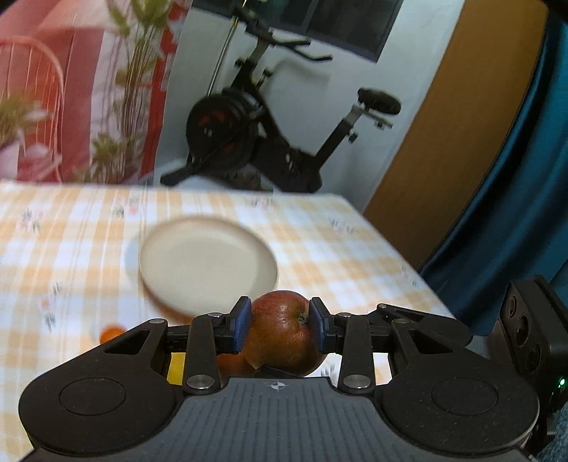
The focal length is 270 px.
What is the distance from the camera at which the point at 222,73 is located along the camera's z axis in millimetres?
1439

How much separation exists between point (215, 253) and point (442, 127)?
2.602 feet

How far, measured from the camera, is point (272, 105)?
1452mm

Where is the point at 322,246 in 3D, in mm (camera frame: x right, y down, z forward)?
(85, 10, 502)

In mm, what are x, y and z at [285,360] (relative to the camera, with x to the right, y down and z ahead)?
(4, 69, 141)

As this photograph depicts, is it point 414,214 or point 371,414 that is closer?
point 371,414

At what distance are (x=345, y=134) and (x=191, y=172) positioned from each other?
2.955 feet

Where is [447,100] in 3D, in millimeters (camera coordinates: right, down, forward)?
(541, -447, 634)

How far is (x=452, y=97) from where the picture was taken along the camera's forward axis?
61.8cm

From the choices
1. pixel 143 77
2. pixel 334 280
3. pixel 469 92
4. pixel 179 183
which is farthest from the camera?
pixel 179 183

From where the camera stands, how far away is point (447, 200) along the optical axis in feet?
2.549

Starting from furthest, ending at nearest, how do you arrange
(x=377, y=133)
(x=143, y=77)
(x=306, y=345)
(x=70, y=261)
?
(x=377, y=133)
(x=143, y=77)
(x=70, y=261)
(x=306, y=345)

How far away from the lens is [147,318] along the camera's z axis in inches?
10.84

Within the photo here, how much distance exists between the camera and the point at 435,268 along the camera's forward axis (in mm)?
896

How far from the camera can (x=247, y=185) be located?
1.546 metres

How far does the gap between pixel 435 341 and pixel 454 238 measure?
3.077 feet

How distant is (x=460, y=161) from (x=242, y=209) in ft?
2.386

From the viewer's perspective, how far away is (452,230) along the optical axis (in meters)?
0.805

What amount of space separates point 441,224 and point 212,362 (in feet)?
3.177

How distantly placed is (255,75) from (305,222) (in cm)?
103.0

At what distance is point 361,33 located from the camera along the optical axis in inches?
44.51

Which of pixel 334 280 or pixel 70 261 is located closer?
pixel 70 261
